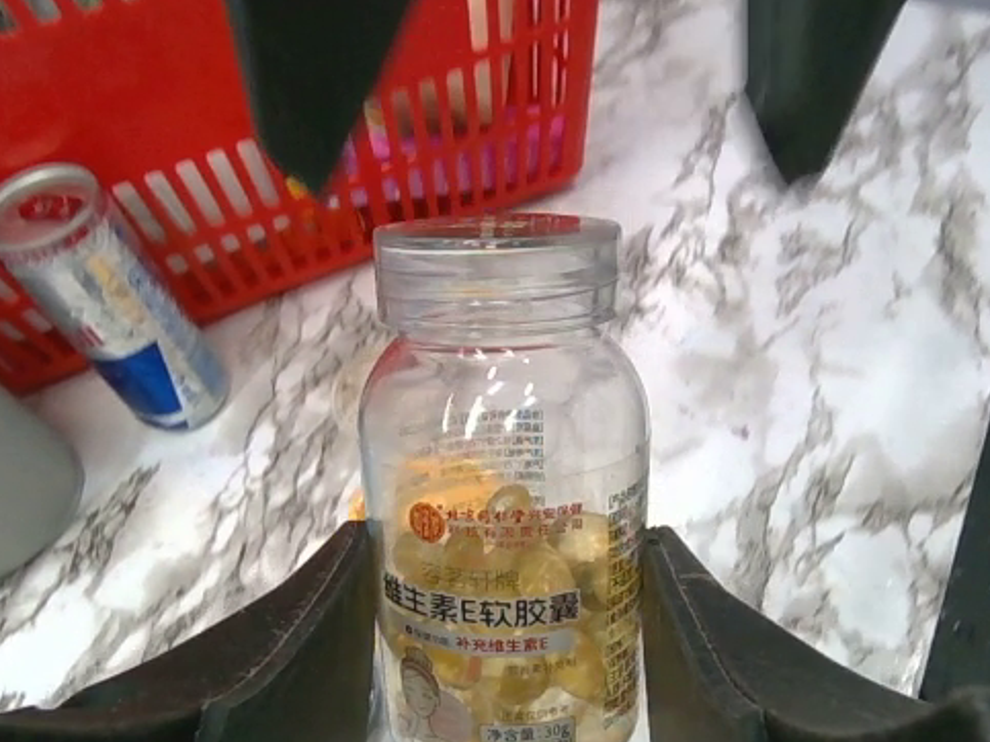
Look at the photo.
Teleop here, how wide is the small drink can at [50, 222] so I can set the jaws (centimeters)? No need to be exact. 5 centimetres
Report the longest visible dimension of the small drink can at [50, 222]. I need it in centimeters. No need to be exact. 14 centimetres
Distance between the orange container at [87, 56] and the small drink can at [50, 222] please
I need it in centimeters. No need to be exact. 7 centimetres
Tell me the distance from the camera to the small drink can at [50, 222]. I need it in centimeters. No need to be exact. 33 centimetres
